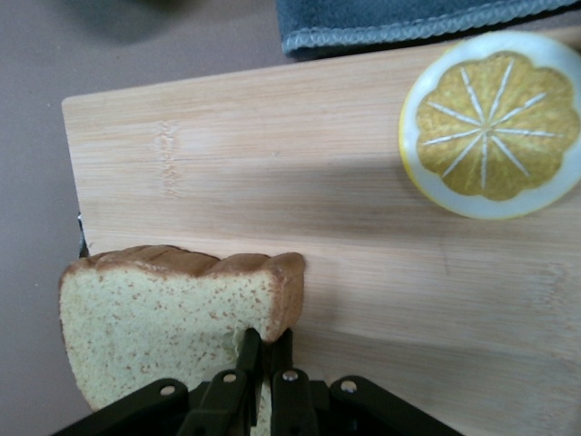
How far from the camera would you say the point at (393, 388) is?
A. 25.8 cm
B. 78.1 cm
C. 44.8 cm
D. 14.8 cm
D. 14.8 cm
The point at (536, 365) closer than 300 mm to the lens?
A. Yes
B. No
A. Yes
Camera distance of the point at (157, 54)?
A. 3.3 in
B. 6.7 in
B. 6.7 in
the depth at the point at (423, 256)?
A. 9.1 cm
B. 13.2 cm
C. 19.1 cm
B. 13.2 cm
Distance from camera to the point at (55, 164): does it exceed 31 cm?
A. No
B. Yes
A. No
